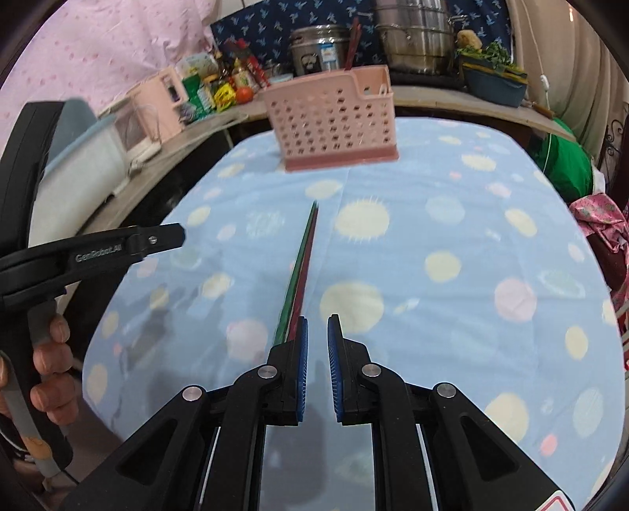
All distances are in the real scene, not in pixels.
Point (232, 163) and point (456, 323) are 49.5 centimetres apart.
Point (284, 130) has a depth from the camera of 32.7 centimetres.
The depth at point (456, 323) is 16.7 centimetres.
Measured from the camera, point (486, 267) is 18.9 centimetres away.
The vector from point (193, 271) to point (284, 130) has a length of 24.0 centimetres.
